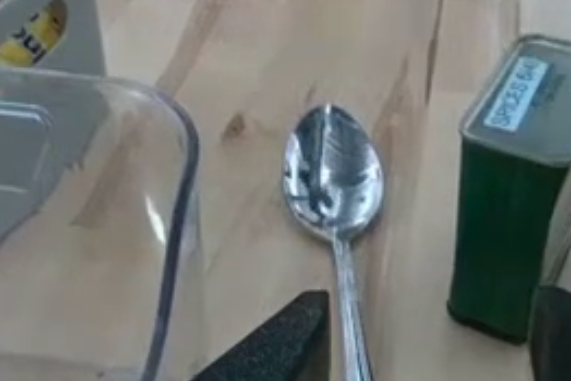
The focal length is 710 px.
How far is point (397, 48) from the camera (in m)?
0.364
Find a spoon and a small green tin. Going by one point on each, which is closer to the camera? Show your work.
Spoon: pixel (334, 183), depth ≈ 26.9 cm
Small green tin: pixel (528, 129), depth ≈ 19.1 cm
Compare the depths: 19.1 < 26.9
Closer to the camera: small green tin
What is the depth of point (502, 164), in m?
0.188
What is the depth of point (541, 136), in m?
0.188
